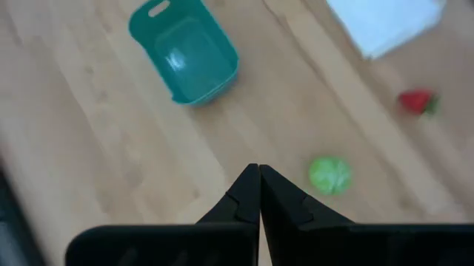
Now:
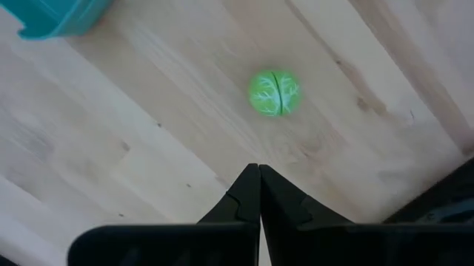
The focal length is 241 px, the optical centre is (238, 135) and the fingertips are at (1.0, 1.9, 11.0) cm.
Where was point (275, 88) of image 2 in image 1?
[333, 170]
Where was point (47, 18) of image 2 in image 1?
[182, 94]
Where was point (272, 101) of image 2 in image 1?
[328, 180]
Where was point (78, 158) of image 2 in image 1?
[156, 194]
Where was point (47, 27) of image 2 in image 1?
[183, 99]
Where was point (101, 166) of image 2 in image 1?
[171, 205]
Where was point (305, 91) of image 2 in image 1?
[353, 180]
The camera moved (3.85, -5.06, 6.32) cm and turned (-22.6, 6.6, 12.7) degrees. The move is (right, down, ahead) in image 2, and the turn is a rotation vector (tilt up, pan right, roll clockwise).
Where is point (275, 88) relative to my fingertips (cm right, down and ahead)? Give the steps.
In image 1: (333, 170)
Lens distortion: small
With the camera's turn undone = (333, 170) rotated by (22.6, -6.6, -12.7) degrees = (300, 56)
Shift in y = 56 - 88 = -32 px
Pixels from centre = 56 - 135 = -79 px
Depth = (focal length * move down - pixels from centre * move ahead) / shift = (241 * (-5.06) - (-79) * 6.32) / (-32) = (-1219.46 - (-499.28)) / (-32) = -720.18 / (-32) = 22.5 cm
Right of the camera = (x - centre x) * depth / focal length = (275 - 238) * 22.5 / 241 = 3.5 cm
Down from the camera = (y - centre y) * depth / focal length = (88 - 135) * 22.5 / 241 = -4.4 cm
From the fingertips = (right, down, depth) - fingertips = (3.5, -4.4, 22.5) - (1.0, 1.9, 11.0) = (2.5, -6.3, 11.5) cm
Is that point where the fingertips would close? no
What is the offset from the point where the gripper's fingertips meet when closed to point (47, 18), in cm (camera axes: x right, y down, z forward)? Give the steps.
In image 1: (182, 94)
Lens distortion: small
With the camera's turn undone = (182, 94) rotated by (22.6, -6.6, -12.7) degrees = (119, 0)
Shift in x = 119 - 47 = 72 px
Pixels from centre = 119 - 238 = -119 px
Depth = (focal length * move right - pixels from centre * move ahead) / shift = (241 * 3.85 - (-119) * 6.32) / 72 = (927.85 - (-752.08)) / 72 = 1679.93 / 72 = 23.3 cm
Right of the camera ≈ -18.8 cm
Down from the camera ≈ -11.6 cm
From the fingertips = (right, down, depth) - fingertips = (-18.8, -11.6, 23.3) - (1.0, 1.9, 11.0) = (-19.8, -13.5, 12.3) cm
Is that point where the fingertips would close? no
